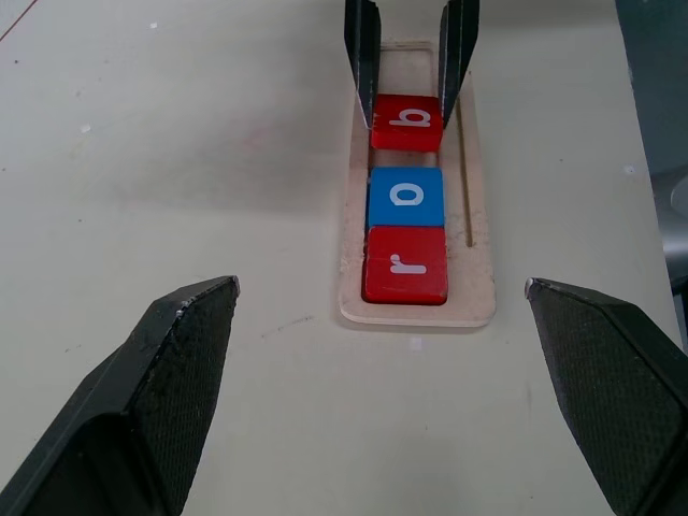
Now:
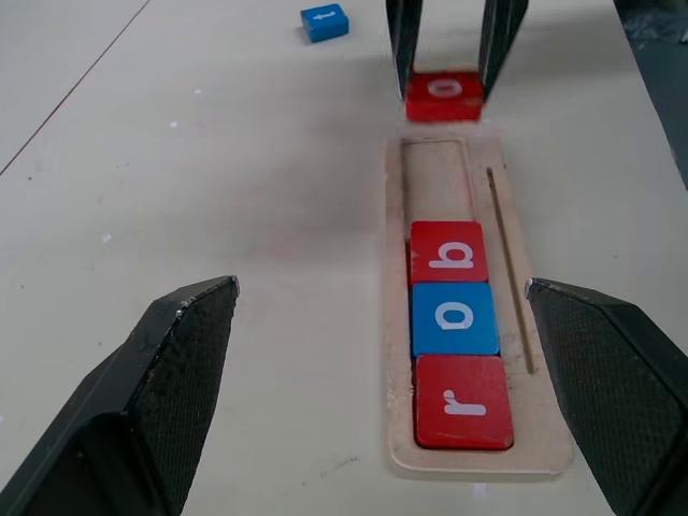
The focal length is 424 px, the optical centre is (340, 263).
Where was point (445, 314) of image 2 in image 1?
[399, 193]
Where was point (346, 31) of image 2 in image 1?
out of view
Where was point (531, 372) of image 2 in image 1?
[469, 245]
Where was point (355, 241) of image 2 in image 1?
[323, 134]
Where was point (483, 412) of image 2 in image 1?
[423, 271]
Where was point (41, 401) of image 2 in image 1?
[22, 262]
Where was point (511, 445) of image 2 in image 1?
[444, 300]
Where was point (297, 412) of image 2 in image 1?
[259, 274]
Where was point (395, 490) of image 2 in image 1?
[341, 336]
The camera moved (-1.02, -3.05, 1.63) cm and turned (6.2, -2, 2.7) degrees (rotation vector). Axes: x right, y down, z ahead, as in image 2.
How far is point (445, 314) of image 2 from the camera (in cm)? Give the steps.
Match in image 1: (399, 193)
Lens distortion: small
Without the rotation = (399, 193) rotated by (-6.2, 2, -2.7) degrees = (411, 236)
Parallax in y = 236 - 314 = -78 px
Pixels from centre = 236 - 263 = -27 px
Depth = (focal length × move down - pixels from centre × move ahead) / parallax = (424 × (-3.05) - (-27) × 1.63) / (-78) = (-1293.2 - (-44.01)) / (-78) = -1249.19 / (-78) = 16.0 cm
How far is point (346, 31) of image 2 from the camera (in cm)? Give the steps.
Match in image 1: out of view, so can't triangulate
Estimated depth ≈ 30.6 cm
